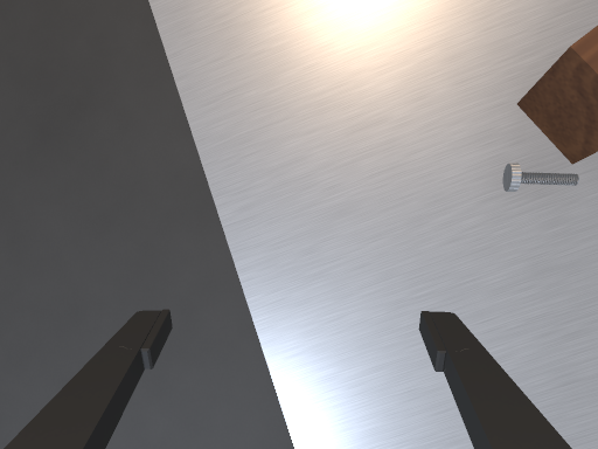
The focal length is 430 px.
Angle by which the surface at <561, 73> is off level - 90°
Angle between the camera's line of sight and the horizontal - 80°
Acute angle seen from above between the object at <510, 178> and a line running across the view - 4°
